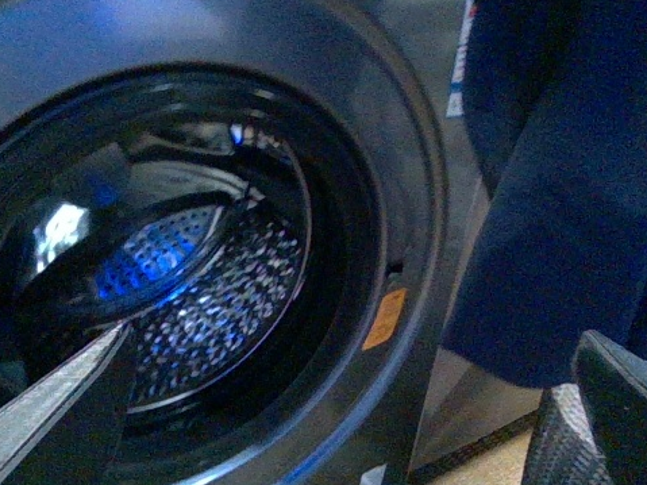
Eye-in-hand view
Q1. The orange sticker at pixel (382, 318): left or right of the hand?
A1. right

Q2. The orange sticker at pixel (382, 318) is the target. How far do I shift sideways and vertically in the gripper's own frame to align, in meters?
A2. right 0.073 m / down 0.267 m

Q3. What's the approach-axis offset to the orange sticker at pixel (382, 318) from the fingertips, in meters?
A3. 0.351 m

